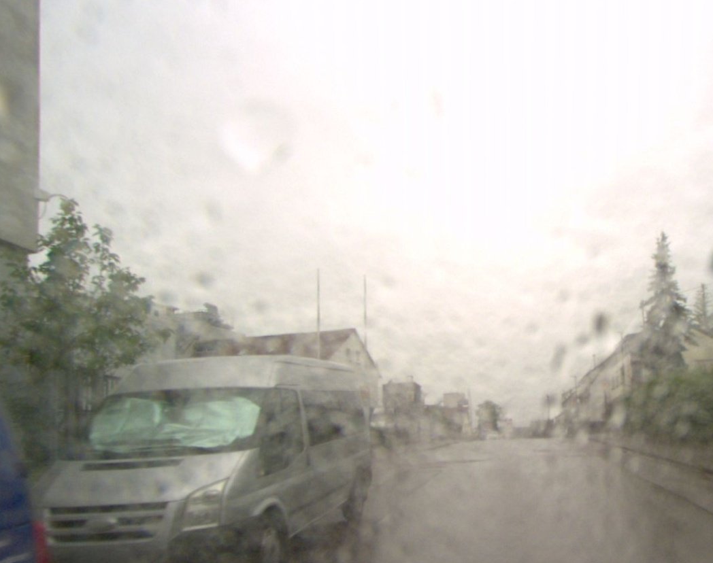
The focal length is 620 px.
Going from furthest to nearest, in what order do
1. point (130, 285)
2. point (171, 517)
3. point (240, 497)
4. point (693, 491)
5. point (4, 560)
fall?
point (130, 285)
point (693, 491)
point (240, 497)
point (171, 517)
point (4, 560)

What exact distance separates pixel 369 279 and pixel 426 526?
88.1 ft

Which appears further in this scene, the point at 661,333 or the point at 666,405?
the point at 661,333

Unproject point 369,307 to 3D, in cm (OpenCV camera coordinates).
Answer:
(105, 144, 3466)

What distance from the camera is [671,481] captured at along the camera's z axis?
1177 cm

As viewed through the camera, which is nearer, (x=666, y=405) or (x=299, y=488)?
(x=299, y=488)

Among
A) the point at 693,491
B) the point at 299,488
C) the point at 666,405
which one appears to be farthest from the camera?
the point at 666,405

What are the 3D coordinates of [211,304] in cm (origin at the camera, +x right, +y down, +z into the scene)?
(-1438, 309, 7390)

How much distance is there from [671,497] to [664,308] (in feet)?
80.6

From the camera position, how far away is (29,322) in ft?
42.4

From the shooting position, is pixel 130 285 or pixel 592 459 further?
pixel 592 459

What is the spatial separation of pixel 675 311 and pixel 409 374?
19651 millimetres

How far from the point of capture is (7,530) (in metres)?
3.32

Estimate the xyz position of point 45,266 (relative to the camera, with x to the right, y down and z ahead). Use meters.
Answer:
(-4.71, -0.08, 11.80)

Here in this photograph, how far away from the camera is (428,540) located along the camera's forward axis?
7523 mm

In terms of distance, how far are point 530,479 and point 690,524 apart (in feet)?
19.2

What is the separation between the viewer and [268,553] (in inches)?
224

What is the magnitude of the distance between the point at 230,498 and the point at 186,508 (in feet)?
1.17

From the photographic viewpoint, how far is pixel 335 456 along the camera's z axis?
780 cm

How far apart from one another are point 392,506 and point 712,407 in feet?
37.6

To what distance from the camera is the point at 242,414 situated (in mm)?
6413

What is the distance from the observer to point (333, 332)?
63.9 m

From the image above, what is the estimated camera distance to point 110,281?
14.9 meters
